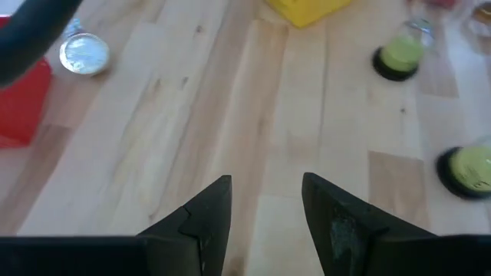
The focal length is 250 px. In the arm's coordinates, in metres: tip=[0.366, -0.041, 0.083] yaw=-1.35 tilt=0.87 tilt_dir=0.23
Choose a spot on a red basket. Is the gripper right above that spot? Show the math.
Red basket: pixel (20, 103)
Where the gripper would land: (262, 225)
Error right in the image: about -0.201 m
Error up in the image: about 0.089 m
Image right, in the arm's axes = (cos(yaw), sin(yaw)) = (cos(-1.35), sin(-1.35)) = (0.219, -0.976)
Image up, in the arm's axes = (-sin(yaw), cos(yaw)) = (0.976, 0.219)
Move = error right * image right + error up * image up = -0.201 * (0.219, -0.976) + 0.089 * (0.976, 0.219) = (0.043, 0.216) m
Goal = tip + move = (0.366, -0.041) + (0.043, 0.216) = (0.409, 0.175) m
Distance to move = sqrt(0.043^2 + 0.216^2) = 0.220 m
Lined up (within 0.02 m)? 0.220 >= 0.02, so no
